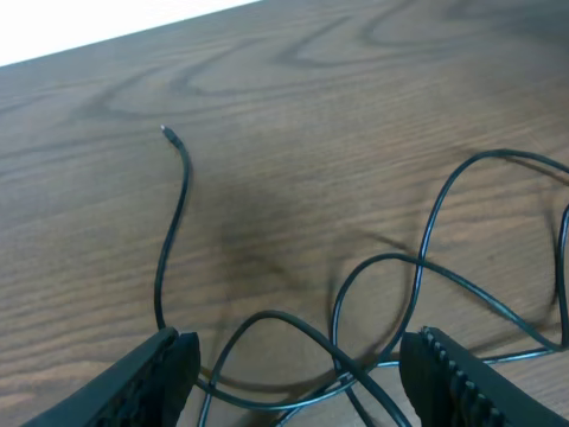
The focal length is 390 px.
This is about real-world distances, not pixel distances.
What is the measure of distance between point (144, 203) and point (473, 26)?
39.6 centimetres

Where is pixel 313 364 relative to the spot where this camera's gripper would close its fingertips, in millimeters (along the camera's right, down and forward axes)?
(18, 74, 178)

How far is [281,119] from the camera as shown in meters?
0.377

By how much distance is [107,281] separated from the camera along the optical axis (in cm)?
31.3

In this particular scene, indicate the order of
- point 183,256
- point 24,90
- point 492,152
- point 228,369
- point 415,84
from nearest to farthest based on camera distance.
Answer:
point 228,369, point 183,256, point 492,152, point 415,84, point 24,90

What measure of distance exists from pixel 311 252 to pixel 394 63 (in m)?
0.229

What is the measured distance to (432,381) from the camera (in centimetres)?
8.5

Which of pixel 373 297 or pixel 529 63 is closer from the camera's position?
pixel 373 297

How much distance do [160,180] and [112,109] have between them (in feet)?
0.354

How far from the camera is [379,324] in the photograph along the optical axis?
0.282 meters

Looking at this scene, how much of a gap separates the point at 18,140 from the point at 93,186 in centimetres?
10.5

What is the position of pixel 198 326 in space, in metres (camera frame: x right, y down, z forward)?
(-0.064, 0.085, 0.292)

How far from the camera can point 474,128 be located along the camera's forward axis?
0.356 m

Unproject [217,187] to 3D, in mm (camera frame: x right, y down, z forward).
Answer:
(-59, -23, 346)

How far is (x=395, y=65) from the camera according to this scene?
1.309 feet

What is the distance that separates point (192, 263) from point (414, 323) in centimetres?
17.8

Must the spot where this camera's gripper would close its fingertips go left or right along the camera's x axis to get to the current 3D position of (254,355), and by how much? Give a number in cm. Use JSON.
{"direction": "left", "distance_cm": 2.5}

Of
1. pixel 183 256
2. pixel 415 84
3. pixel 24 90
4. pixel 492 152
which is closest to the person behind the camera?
pixel 183 256

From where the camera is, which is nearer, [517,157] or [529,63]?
[517,157]

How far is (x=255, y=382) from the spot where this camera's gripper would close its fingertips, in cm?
19.6

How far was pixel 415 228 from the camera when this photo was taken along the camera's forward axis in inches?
12.38

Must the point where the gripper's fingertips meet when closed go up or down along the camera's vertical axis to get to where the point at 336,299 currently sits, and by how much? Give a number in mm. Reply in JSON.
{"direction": "down", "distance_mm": 32}

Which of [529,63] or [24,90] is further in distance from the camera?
[24,90]

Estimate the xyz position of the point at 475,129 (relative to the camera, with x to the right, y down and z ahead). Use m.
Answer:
(0.181, -0.079, 0.355)

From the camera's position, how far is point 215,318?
0.963 feet

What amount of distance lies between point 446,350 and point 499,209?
28.1cm

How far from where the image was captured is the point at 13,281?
31.9 centimetres
